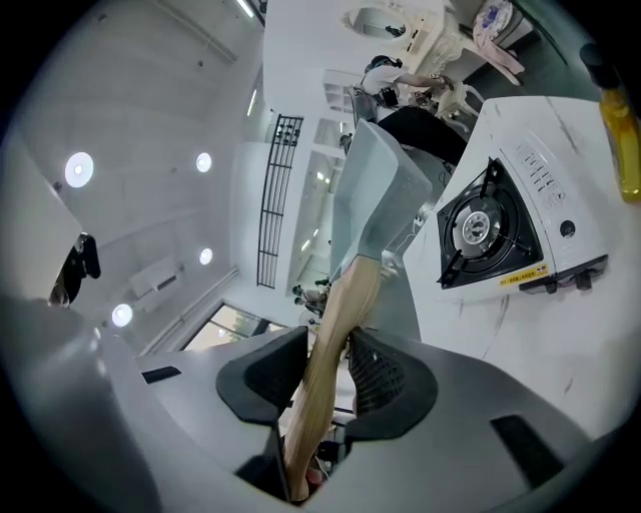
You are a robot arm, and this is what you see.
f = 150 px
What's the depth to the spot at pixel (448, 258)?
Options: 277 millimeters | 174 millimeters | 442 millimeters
277 millimeters
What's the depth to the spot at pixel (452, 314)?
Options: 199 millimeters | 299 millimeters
299 millimeters
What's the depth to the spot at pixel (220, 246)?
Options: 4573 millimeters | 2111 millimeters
4573 millimeters
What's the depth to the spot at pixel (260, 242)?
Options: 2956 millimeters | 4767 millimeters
4767 millimeters
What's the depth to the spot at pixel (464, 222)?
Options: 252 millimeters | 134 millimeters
252 millimeters
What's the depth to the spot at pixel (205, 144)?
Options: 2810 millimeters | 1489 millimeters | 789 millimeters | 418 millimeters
2810 millimeters
